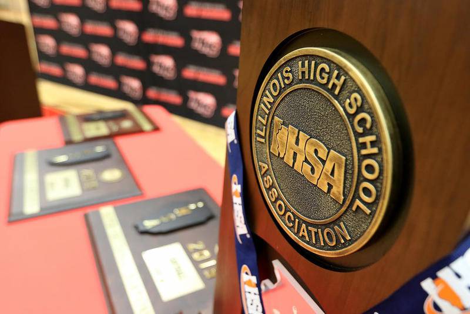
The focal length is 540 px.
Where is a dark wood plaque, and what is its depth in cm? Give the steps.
Position in the image: (69, 180)
Edges: (12, 189), (128, 168)
Size in the image = sqrt((128 - 12)^2 + (189 - 168)^2) = 118 px
Real size: about 27.0 cm
Distance from the camera = focal length * real size / size in the image = 540 * 27.0 / 118 = 123.6 cm
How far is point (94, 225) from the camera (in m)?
1.061
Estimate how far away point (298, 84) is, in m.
0.574
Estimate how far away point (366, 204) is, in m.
0.529
